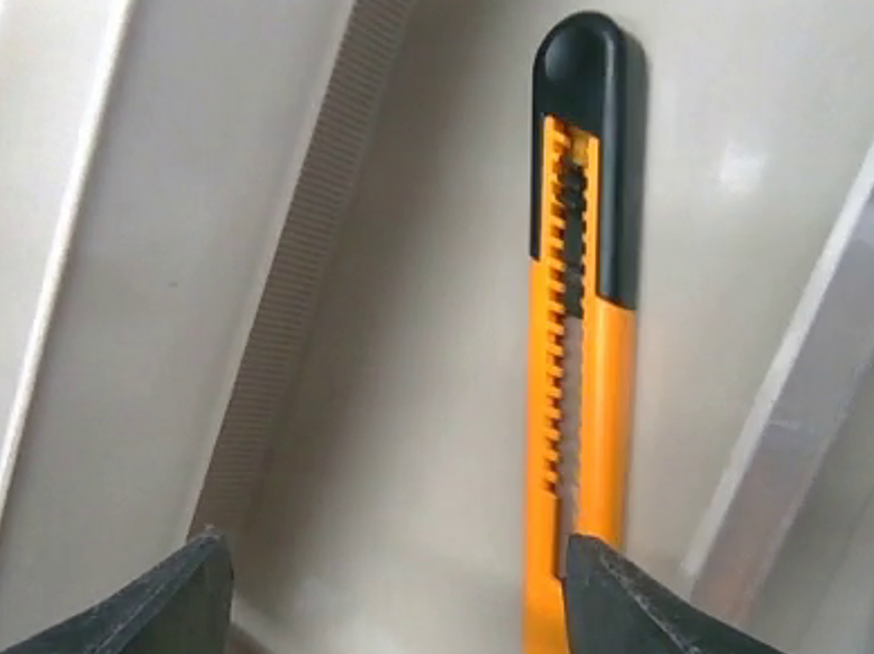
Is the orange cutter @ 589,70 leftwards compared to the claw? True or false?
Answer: False
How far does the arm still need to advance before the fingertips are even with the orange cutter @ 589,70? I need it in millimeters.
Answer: Approx. 115 mm
